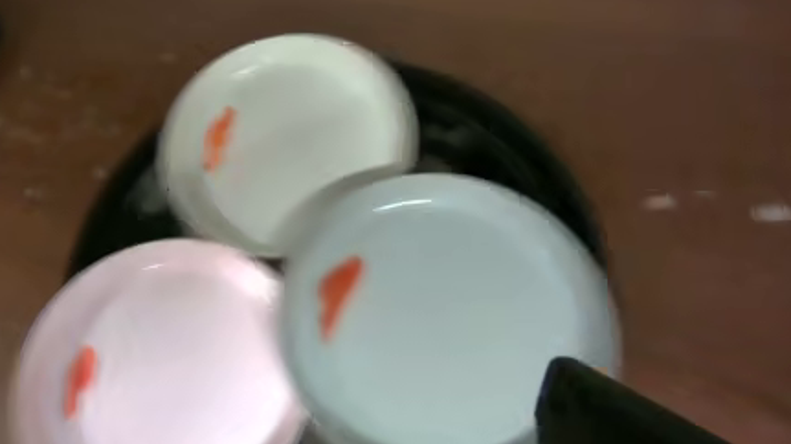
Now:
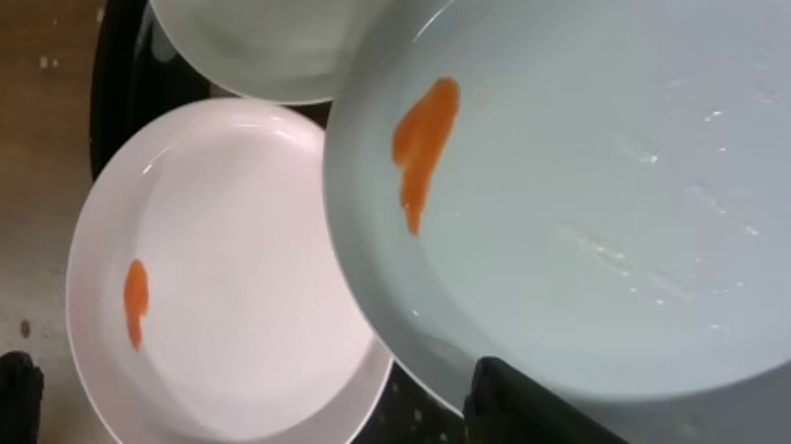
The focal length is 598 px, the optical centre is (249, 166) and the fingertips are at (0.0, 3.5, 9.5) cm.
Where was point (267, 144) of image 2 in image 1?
[221, 279]
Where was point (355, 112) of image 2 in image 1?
[298, 264]
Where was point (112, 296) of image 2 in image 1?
[55, 373]
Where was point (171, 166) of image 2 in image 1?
[143, 280]
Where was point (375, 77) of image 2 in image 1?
[313, 247]
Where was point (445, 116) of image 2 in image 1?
[353, 277]
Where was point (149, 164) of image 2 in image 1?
[125, 275]
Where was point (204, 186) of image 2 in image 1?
[164, 300]
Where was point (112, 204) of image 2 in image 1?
[82, 299]
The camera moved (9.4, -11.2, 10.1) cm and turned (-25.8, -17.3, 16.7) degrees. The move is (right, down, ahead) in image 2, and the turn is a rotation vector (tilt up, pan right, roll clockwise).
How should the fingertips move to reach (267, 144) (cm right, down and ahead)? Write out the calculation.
Same point in image 1: (221, 279)
Lens distortion: small
Without the rotation = (221, 279) rotated by (25.8, 17.3, -16.7) degrees = (401, -19)
Parallax in y = -19 − 144 = -163 px
Pixels from centre = -19 − 166 = -185 px
Depth = (focal length × move down − pixels from centre × move ahead) ÷ parallax = (598 × (-11.2) − (-185) × 10.1) ÷ (-163) = (-6697.6 − (-1868.5)) ÷ (-163) = -4829.1 ÷ (-163) = 29.6 cm
Right of the camera = (x − centre x) × depth ÷ focal length = (267 − 249) × 29.6 ÷ 598 = 0.9 cm
Down from the camera = (y − centre y) × depth ÷ focal length = (144 − 166) × 29.6 ÷ 598 = -1.1 cm
From the fingertips = (right, down, depth) − fingertips = (0.9, -1.1, 29.6) − (0.0, 3.5, 9.5) = (0.9, -4.6, 20.1) cm
Between the fingers? no
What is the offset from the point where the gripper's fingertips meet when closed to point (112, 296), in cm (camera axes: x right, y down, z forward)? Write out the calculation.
Same point in image 1: (55, 373)
Lens distortion: small
Without the rotation = (55, 373) rotated by (25.8, 17.3, -16.7) degrees = (271, 112)
Parallax in y = 112 − 296 = -184 px
Pixels from centre = 112 − 166 = -54 px
Depth = (focal length × move down − pixels from centre × move ahead) ÷ parallax = (598 × (-11.2) − (-54) × 10.1) ÷ (-184) = (-6697.6 − (-545.4)) ÷ (-184) = -6152.2 ÷ (-184) = 33.4 cm
Right of the camera = (x − centre x) × depth ÷ focal length = (112 − 249) × 33.4 ÷ 598 = -7.7 cm
Down from the camera = (y − centre y) × depth ÷ focal length = (296 − 166) × 33.4 ÷ 598 = 7.3 cm
From the fingertips = (right, down, depth) − fingertips = (-7.7, 7.3, 33.4) − (0.0, 3.5, 9.5) = (-7.7, 3.8, 23.9) cm
Between the fingers? no
